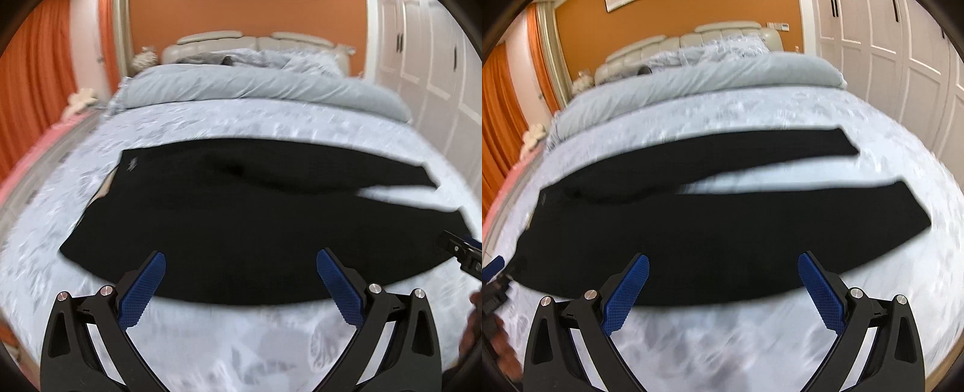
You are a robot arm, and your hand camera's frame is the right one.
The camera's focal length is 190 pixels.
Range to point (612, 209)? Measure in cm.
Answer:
Point (612, 209) sits about 28.2 centimetres away.
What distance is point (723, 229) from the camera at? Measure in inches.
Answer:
The camera is 9.2 inches from point (723, 229).
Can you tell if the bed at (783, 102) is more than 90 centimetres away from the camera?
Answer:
no
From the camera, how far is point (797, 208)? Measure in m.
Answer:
About 0.238 metres from the camera.
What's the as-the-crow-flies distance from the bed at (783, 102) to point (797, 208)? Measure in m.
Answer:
About 0.465 metres apart.
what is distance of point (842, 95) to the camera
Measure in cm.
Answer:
60.5 centimetres or so.
